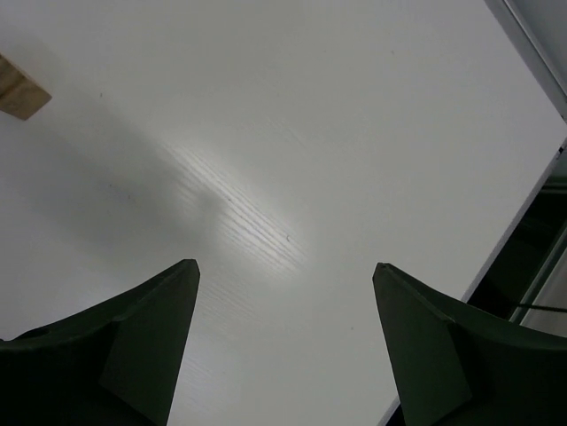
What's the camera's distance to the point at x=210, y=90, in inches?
13.0 inches.

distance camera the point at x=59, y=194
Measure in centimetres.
29.9 centimetres.

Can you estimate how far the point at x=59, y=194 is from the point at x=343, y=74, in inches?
11.8 inches.

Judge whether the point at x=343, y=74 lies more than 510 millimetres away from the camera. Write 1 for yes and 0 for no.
0

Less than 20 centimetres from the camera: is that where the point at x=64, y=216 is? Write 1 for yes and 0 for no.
0

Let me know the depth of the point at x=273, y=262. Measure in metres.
0.370 metres.

